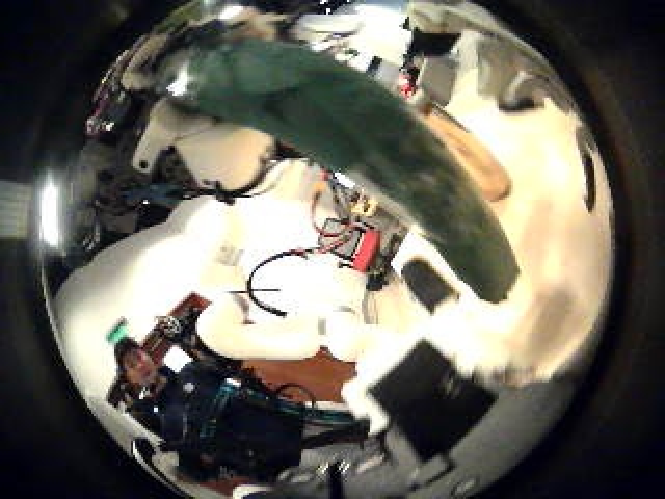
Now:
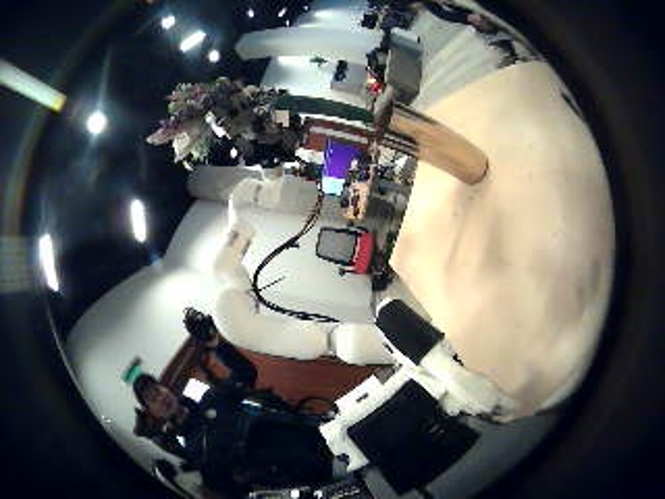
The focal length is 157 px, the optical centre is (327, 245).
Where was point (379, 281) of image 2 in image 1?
[375, 281]
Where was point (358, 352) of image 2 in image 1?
[350, 348]
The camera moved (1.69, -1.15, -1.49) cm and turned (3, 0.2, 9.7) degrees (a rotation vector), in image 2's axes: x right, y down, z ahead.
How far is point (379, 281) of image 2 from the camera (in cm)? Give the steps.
Same point in image 1: (375, 281)
Lens distortion: small
Corrected for the turn = (375, 281) rotated by (-3, -0.2, -9.7) degrees = (381, 281)
Shift in x = 381 − 379 = 2 px, too small to triangulate
Depth ≈ 217.1 cm
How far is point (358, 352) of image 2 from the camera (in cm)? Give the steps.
Same point in image 1: (350, 348)
Lens distortion: too large to triangulate
Depth ≈ 28.6 cm
